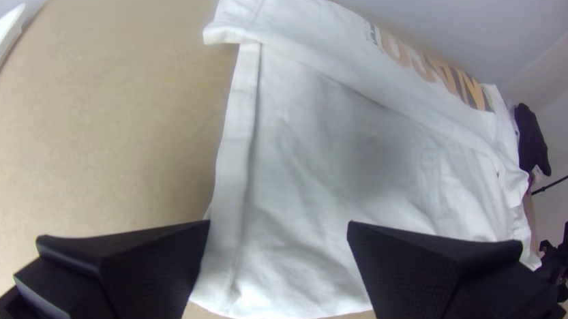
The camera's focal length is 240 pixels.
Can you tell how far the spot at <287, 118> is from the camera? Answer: 16.6 cm.
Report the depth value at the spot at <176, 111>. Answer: 14.5 cm.
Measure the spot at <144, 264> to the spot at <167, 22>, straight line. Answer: 21.3 cm.
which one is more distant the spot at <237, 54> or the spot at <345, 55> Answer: The spot at <345, 55>.
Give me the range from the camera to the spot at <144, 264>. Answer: 5.2 cm.
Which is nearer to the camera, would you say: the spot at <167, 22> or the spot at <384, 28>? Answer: The spot at <167, 22>.
